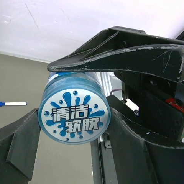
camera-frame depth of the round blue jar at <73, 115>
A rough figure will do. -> 13 centimeters
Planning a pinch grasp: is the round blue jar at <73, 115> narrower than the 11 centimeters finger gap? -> yes
